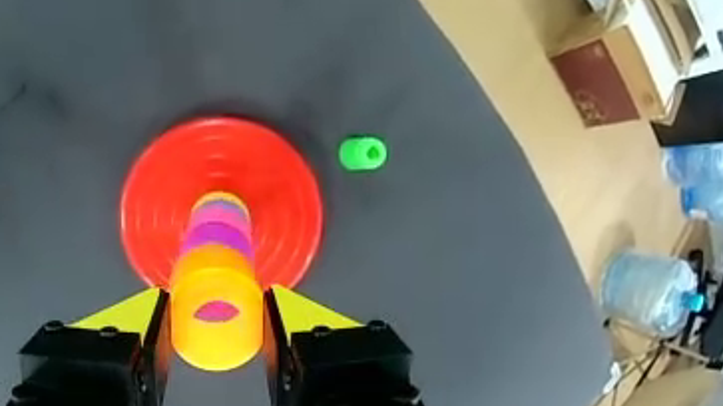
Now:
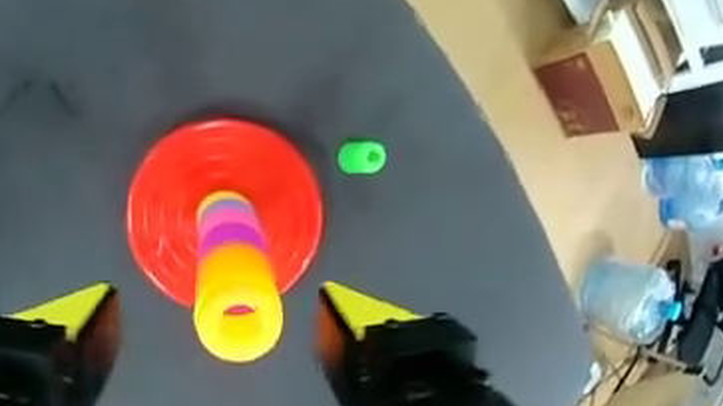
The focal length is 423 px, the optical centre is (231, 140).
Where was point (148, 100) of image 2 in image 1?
[141, 100]
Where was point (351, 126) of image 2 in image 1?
[353, 121]
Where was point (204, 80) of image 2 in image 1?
[197, 78]
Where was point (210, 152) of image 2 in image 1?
[204, 151]
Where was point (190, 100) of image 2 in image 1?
[183, 99]
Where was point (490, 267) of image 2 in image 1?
[502, 266]
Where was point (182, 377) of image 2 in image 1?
[182, 380]
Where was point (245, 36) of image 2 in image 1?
[239, 32]
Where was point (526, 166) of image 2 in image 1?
[545, 157]
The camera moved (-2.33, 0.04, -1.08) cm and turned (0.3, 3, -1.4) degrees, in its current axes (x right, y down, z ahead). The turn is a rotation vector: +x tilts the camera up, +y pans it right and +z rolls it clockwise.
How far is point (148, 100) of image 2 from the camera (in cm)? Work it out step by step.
Same point in image 1: (141, 100)
Lens distortion: small
With the camera's turn undone = (141, 100) rotated by (-0.3, -3, 1.4) degrees = (119, 99)
Disparity in x = 119 - 148 = -29 px
Pixels from centre = 119 - 231 = -112 px
Depth = (focal length * move right - pixels from centre * move ahead) / disparity = (423 * (-2.33) - (-112) * (-1.08)) / (-29) = (-985.59 - 120.96) / (-29) = -1106.55 / (-29) = 38.2 cm
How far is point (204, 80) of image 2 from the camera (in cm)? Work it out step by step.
Same point in image 1: (197, 78)
Lens distortion: small
With the camera's turn undone = (197, 78) rotated by (-0.3, -3, 1.4) degrees = (176, 79)
Disparity in x = 176 - 204 = -28 px
Pixels from centre = 176 - 231 = -55 px
Depth = (focal length * move right - pixels from centre * move ahead) / disparity = (423 * (-2.33) - (-55) * (-1.08)) / (-28) = (-985.59 - 59.4) / (-28) = -1044.99 / (-28) = 37.3 cm
